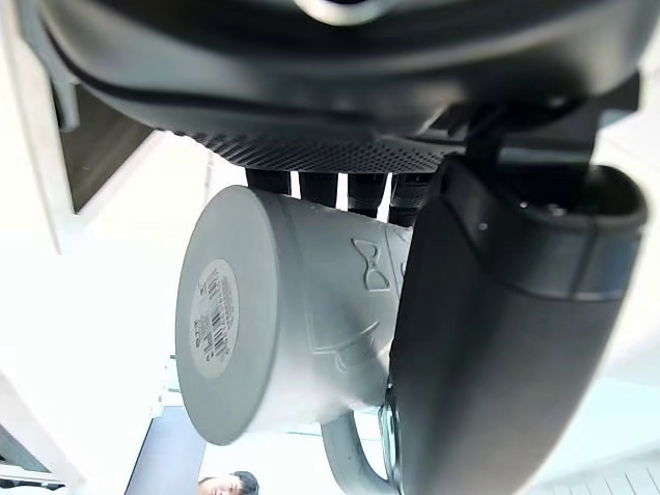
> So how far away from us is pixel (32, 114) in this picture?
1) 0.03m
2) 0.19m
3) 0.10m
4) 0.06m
2
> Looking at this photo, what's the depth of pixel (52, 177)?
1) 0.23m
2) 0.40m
1
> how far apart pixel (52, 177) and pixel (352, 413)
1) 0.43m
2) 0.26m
2
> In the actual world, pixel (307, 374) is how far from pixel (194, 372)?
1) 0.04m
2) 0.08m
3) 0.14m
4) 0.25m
1
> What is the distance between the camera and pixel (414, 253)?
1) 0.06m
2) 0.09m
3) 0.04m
1
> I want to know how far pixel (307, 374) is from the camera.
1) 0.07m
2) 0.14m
1
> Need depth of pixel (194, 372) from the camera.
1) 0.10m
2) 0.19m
1
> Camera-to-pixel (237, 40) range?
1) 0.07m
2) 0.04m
2
